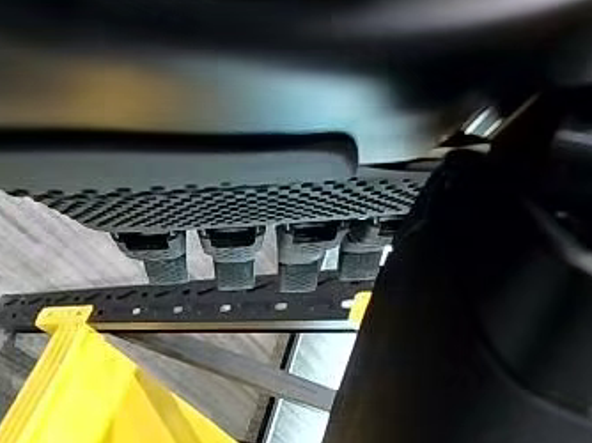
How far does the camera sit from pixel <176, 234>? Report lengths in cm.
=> about 11.8 centimeters
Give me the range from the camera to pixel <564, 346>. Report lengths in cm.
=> about 5.0 centimeters
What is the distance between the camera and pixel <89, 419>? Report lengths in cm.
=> about 53.9 centimeters
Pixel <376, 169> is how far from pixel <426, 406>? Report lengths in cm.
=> about 2.8 centimeters
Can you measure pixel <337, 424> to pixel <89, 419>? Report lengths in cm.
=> about 54.4 centimeters
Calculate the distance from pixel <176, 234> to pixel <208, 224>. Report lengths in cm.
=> about 2.3 centimeters
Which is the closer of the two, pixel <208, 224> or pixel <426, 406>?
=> pixel <426, 406>
